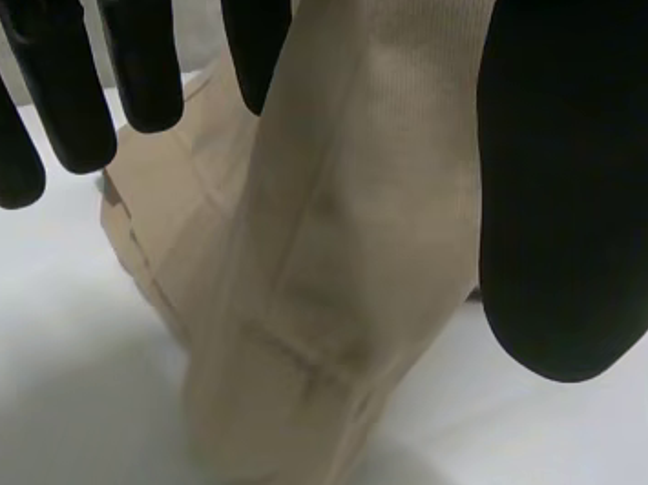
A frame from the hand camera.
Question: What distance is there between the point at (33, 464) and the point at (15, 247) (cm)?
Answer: 14.2 centimeters

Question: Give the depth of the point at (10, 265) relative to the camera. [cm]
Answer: 26.2 centimeters

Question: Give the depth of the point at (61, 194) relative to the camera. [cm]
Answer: 33.6 centimeters

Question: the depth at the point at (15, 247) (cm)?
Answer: 28.0 centimeters

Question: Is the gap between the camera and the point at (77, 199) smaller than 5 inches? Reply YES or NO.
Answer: NO

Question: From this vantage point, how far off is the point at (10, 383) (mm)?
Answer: 189 millimeters

